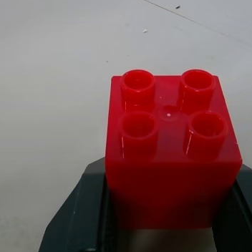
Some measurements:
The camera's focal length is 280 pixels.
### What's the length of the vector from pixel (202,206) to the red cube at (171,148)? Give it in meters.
Just about 0.020 m.

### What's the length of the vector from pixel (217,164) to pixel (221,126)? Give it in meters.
Just about 0.009 m.

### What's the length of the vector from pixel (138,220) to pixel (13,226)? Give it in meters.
Just about 0.043 m.

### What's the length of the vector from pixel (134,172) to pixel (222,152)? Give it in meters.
Just about 0.021 m.

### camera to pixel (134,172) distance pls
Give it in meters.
Somewhere near 0.067 m.

